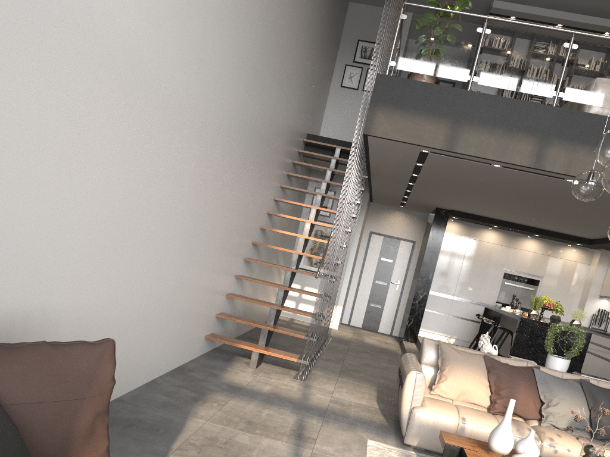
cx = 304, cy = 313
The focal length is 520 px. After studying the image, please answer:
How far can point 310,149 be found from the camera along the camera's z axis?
341 inches

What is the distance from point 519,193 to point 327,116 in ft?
15.0

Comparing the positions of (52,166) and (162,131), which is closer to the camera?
(52,166)

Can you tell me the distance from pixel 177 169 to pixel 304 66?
4162 millimetres

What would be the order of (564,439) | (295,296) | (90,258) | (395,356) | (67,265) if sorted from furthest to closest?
(295,296) → (395,356) → (564,439) → (90,258) → (67,265)

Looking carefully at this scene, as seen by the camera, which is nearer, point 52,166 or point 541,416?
point 52,166

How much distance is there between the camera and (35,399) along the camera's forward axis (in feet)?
5.53

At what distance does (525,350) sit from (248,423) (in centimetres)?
435

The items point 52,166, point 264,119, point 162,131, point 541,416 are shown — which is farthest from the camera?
point 264,119

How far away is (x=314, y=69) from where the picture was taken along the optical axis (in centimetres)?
801

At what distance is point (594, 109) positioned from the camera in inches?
200

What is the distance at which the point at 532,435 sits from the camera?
132 inches

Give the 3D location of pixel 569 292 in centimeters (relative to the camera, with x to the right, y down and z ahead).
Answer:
(489, -38, 962)

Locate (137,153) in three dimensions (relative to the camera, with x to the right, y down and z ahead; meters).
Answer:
(-1.06, -1.02, 3.31)

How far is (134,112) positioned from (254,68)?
2390mm

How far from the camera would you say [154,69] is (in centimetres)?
327

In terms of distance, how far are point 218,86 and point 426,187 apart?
412 cm

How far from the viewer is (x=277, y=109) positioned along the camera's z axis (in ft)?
21.1

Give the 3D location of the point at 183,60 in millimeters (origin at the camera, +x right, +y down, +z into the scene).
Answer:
(-846, -1755, 3622)

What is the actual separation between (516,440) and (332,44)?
7.53 meters

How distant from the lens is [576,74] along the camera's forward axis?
16.5ft

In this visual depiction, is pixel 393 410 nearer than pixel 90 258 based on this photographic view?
No

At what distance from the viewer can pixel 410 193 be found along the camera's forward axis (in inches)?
337
